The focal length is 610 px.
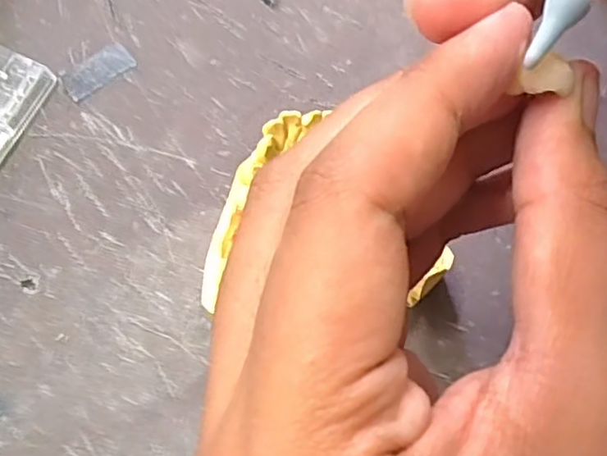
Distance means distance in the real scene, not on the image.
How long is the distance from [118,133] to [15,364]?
7.4cm

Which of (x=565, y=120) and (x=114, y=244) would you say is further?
(x=114, y=244)

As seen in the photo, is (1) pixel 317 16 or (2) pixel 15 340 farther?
(1) pixel 317 16

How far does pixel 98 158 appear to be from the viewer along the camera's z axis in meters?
0.189

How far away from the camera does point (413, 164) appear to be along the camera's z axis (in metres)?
0.084

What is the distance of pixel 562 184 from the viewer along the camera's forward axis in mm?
93

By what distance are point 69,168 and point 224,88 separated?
0.054m

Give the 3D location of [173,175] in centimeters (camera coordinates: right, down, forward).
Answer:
(-4.0, -1.6, 18.8)

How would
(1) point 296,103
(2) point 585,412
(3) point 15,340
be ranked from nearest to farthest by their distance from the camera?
(2) point 585,412 → (3) point 15,340 → (1) point 296,103

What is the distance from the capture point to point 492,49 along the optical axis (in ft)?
0.294

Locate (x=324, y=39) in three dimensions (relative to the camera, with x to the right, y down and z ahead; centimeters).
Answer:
(0.7, -6.2, 20.2)

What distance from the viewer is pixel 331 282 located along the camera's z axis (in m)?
0.076

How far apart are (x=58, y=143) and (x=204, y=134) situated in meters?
0.045

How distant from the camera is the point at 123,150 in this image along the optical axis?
0.624ft

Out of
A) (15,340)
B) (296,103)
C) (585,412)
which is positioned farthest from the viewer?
(296,103)

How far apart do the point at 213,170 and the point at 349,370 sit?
125 mm

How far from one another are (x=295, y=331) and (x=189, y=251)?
0.366 feet

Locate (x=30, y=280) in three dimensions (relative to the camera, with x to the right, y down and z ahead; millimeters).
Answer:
(-79, 15, 179)

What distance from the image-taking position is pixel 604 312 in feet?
0.281

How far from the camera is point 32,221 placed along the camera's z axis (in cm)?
18.4

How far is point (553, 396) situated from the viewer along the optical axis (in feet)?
0.268

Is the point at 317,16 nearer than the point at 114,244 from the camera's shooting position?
No

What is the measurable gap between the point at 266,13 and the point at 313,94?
0.034 metres
